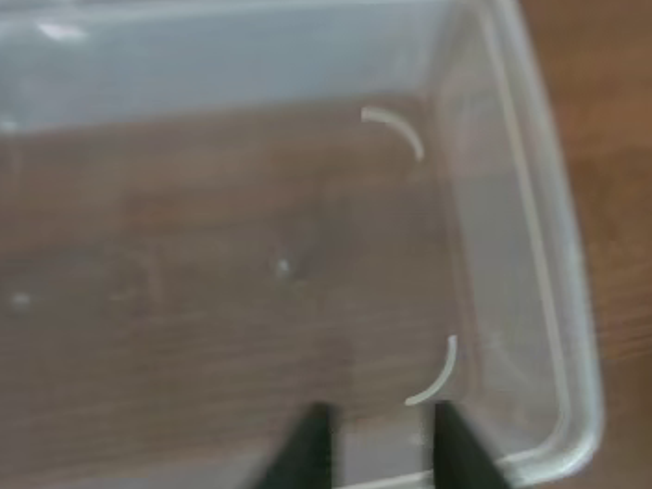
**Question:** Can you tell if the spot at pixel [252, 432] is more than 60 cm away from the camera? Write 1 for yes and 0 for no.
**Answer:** 0

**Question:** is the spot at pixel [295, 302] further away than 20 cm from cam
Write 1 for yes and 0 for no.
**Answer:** 1

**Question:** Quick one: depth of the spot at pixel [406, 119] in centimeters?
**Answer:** 31.3 cm from the camera.

